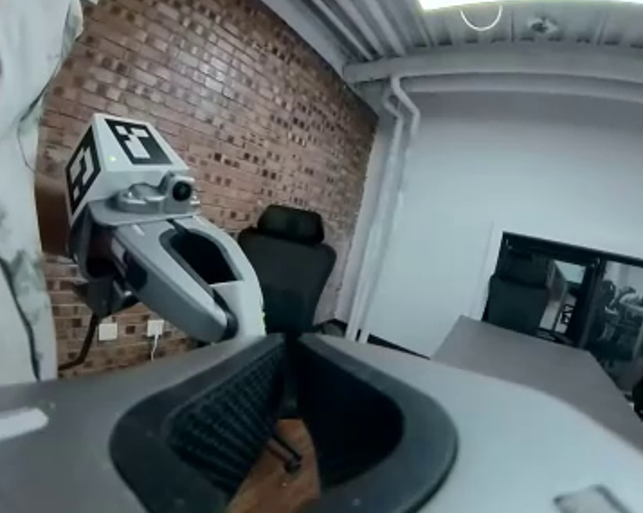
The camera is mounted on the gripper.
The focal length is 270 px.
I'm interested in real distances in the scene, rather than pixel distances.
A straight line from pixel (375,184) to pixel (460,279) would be one hundred fourteen centimetres long.
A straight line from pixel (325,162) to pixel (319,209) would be thirty-seven centimetres long.
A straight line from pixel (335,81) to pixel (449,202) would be one hundred thirty-five centimetres long.
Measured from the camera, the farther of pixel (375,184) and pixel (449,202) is pixel (375,184).
